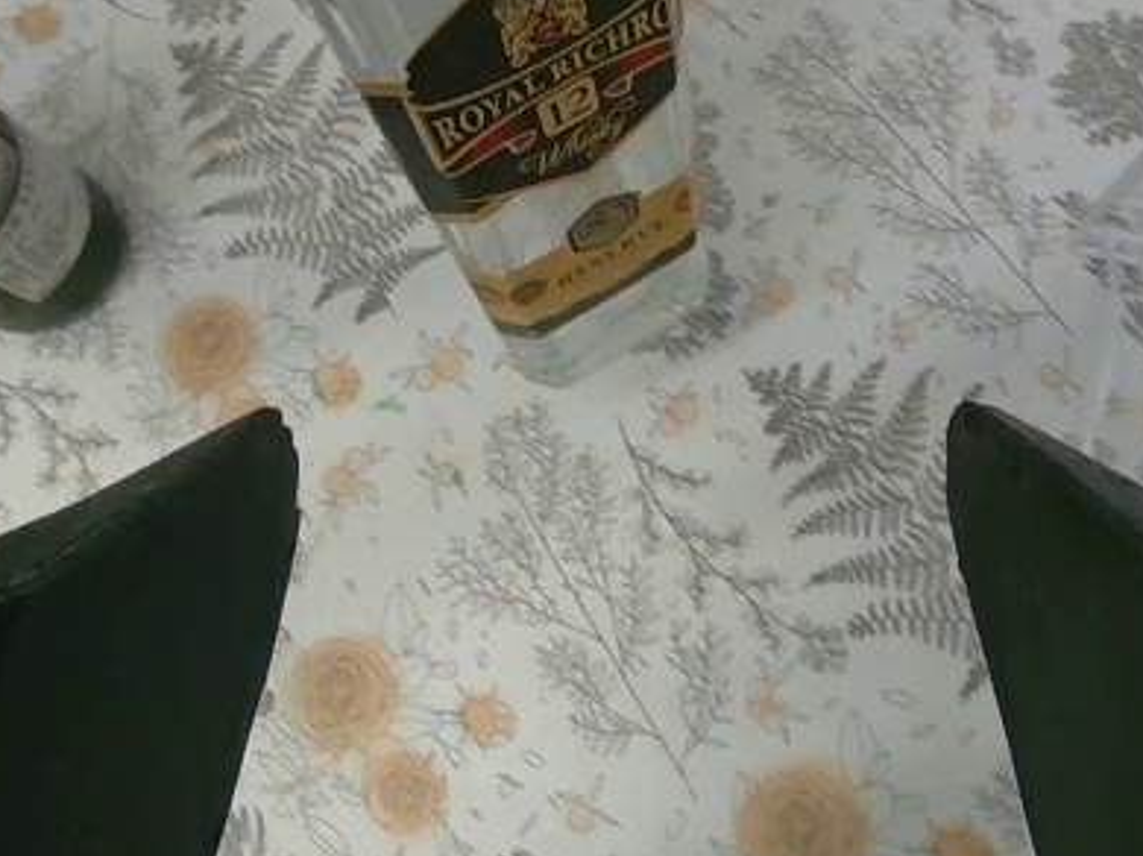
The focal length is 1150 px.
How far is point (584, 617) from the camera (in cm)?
42.4
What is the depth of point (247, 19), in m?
0.501
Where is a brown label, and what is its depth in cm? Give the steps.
Pixel: (628, 235)
Edge pixels: (487, 309), (694, 206)
Span in pixels = √((694 - 487)² + (309 - 206)²) = 231 px
Actual span ≈ 5.6 cm
Distance = focal length · actual span / span in pixels = 1150 · 5.6 / 231 = 27.9 cm
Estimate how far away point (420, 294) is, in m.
0.461
